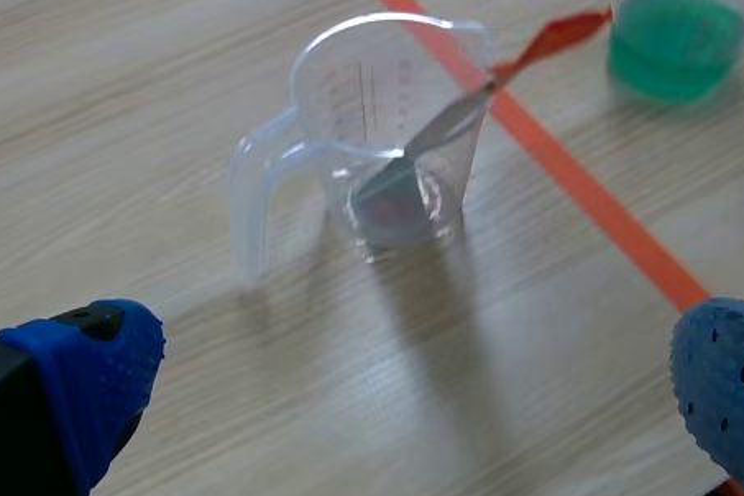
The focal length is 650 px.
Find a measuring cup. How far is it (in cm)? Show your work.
Position in the image: (367, 84)
Edge pixels: (358, 18), (358, 247)
Span in the image = 247 - 18 = 229 px
Physical span ≈ 11.4 cm
Depth = focal length * physical span / span in the image = 650 * 11.4 / 229 = 32.4 cm
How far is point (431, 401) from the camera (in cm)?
30.2
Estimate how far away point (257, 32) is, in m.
0.44
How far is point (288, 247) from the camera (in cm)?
35.1
